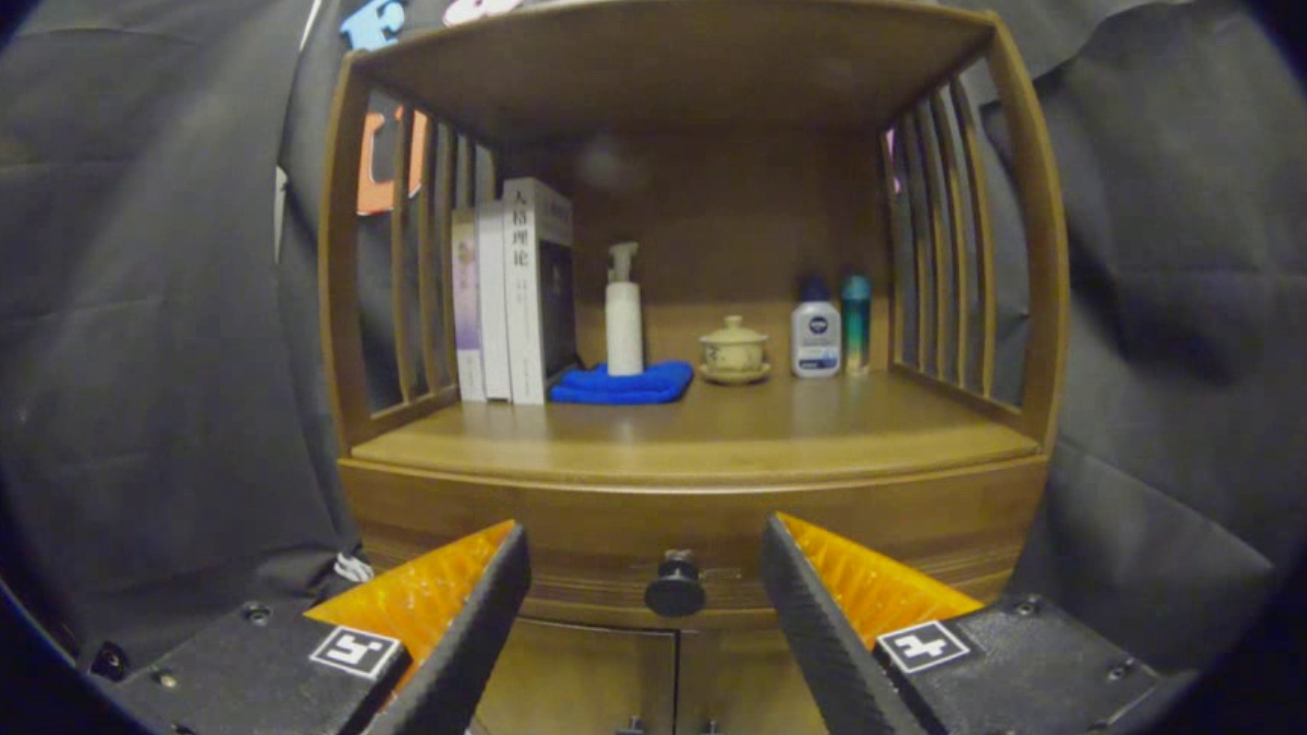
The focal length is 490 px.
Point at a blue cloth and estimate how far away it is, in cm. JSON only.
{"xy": [589, 388], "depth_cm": 48.4}
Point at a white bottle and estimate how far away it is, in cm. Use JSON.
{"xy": [811, 322], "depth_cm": 55.8}
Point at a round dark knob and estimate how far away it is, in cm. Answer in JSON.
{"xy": [676, 596], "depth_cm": 21.3}
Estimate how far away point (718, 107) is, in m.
0.495
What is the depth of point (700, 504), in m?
0.269
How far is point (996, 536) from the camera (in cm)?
24.6
